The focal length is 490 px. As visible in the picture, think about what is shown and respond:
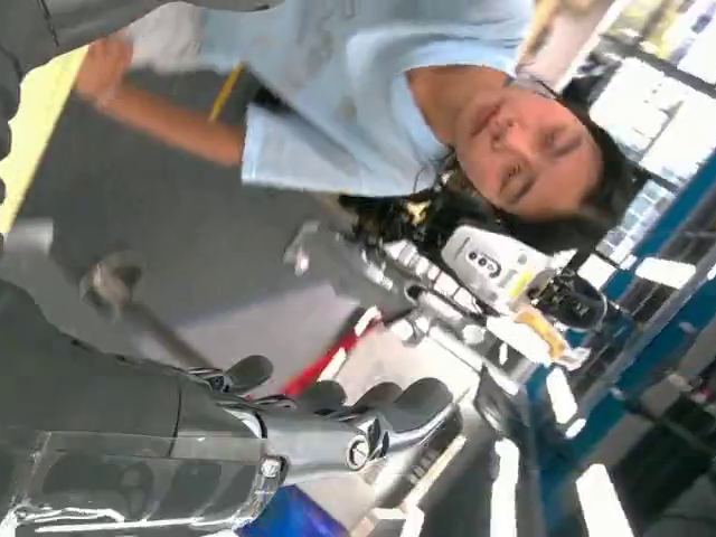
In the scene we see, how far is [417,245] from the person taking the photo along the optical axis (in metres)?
2.028

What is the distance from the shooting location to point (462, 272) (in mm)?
1850

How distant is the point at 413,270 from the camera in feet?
6.730

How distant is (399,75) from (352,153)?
0.144 meters

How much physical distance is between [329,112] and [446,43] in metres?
0.199

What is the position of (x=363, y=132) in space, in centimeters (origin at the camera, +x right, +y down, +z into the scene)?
(0.6, -21.2, 75.9)

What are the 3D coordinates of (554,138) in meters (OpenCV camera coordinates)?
(0.240, -0.160, 0.608)

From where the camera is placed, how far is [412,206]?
80.03 inches

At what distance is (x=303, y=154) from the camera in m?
0.801

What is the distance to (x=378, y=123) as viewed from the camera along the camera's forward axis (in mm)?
741

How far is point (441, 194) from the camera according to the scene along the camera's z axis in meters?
1.967

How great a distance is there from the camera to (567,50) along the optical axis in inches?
101.84

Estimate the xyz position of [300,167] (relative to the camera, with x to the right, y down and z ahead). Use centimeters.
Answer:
(-9.8, -16.9, 80.7)

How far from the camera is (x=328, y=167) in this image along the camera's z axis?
31.51 inches
